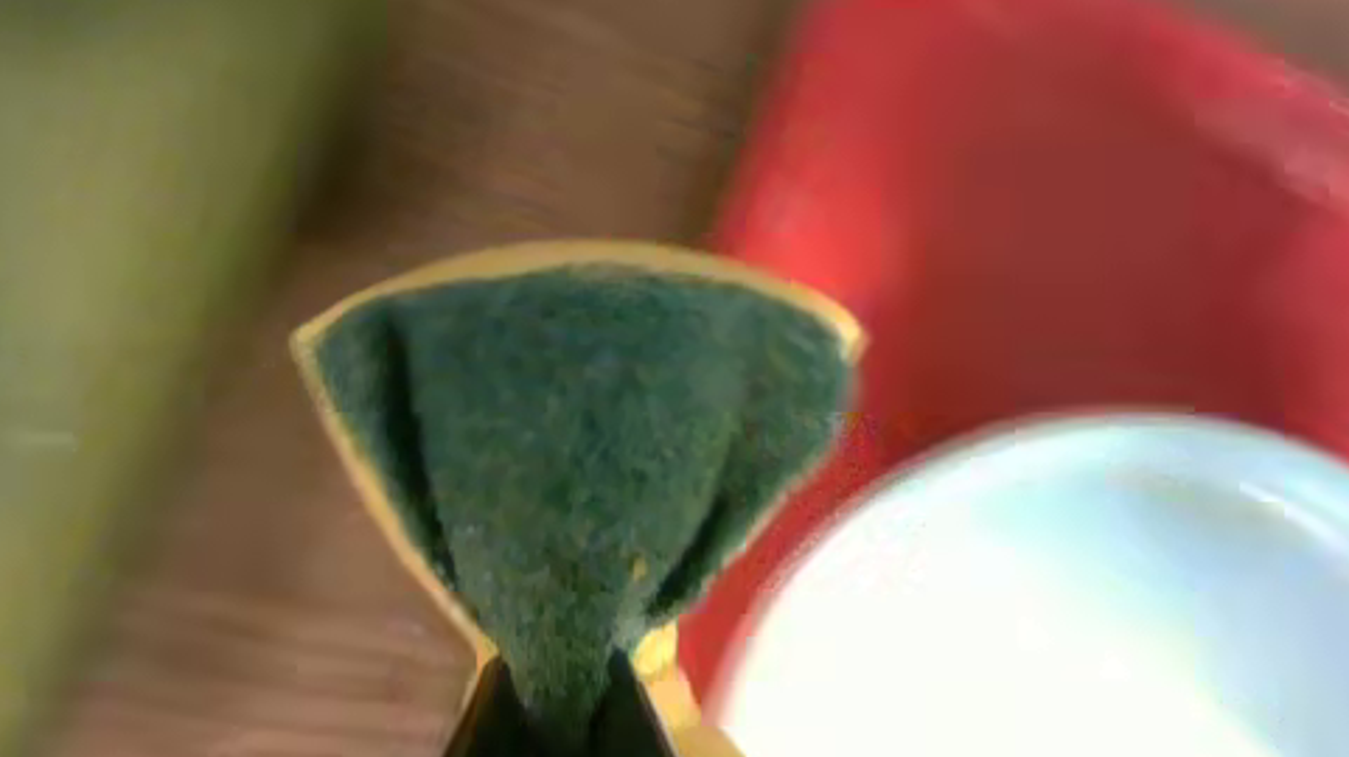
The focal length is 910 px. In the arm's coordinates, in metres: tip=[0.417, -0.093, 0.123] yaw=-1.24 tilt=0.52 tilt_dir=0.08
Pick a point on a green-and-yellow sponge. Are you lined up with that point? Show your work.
Green-and-yellow sponge: at (581, 435)
Where the gripper would land: (492, 542)
Error right in the image ≈ 0.001 m
Error up in the image ≈ 0.028 m
Image right, in the arm's axes = (cos(yaw), sin(yaw)) = (cos(-1.24), sin(-1.24)) = (0.325, -0.946)
Image up, in the arm's axes = (-sin(yaw), cos(yaw)) = (0.946, 0.325)
Move = error right * image right + error up * image up = 0.001 * (0.325, -0.946) + 0.028 * (0.946, 0.325) = (0.027, 0.008) m
Target = tip + move = (0.417, -0.093) + (0.027, 0.008) = (0.444, -0.085) m
Length of the move = sqrt(0.027^2 + 0.008^2) = 0.028 m
Lined up (within 0.02 m)? 0.028 >= 0.02, so no
